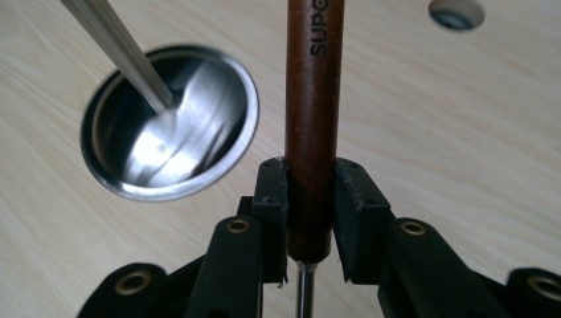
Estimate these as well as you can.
[request] Is the gap between the camera and the wooden handle smaller than 3.4 cm? (Y/N)
[reply] N
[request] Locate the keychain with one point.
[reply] not in view
